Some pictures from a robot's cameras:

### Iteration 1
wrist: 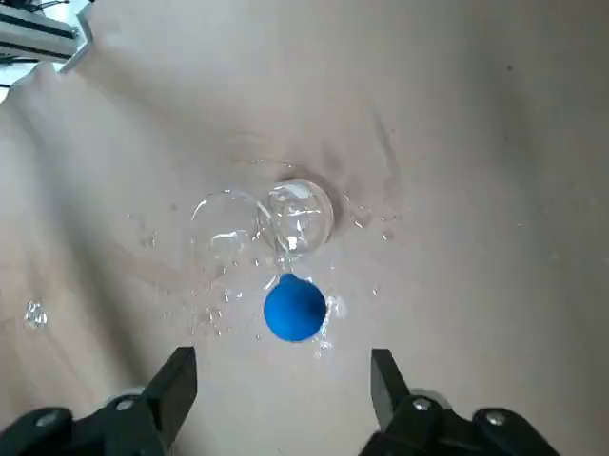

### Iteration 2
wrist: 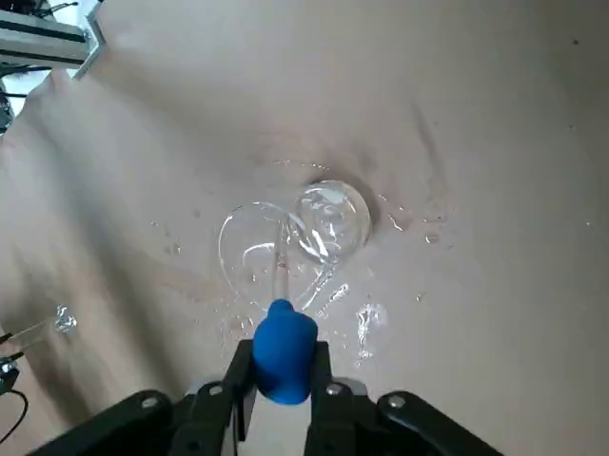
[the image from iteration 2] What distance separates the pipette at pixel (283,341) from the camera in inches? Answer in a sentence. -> From where the picture was taken, the pipette at pixel (283,341) is about 5.3 inches away.
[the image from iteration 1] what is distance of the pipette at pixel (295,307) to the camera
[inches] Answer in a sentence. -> The pipette at pixel (295,307) lies at roughly 7.4 inches from the camera.
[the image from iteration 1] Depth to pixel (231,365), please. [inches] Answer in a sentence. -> Relative to the camera, pixel (231,365) sits at a depth of 19.7 inches.
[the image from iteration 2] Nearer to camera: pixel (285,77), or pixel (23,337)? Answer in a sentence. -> Between pixel (285,77) and pixel (23,337), the one more in the foreground is pixel (285,77).
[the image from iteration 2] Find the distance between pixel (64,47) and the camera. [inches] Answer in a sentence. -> From where the picture was taken, pixel (64,47) is about 17.6 inches away.
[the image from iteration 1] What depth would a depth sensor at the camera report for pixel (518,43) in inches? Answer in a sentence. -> From the lens, pixel (518,43) is about 11.3 inches away.
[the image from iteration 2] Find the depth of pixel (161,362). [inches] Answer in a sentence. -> The camera is separated from pixel (161,362) by 23.3 inches.
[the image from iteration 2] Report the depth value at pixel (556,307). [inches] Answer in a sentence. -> The distance between the lens and pixel (556,307) is 11.9 inches.
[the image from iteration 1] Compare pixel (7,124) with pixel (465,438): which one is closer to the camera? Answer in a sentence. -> For pixel (7,124) versus pixel (465,438), closer to the camera is pixel (465,438).
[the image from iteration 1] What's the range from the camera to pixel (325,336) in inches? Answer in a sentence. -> The camera is separated from pixel (325,336) by 16.8 inches.
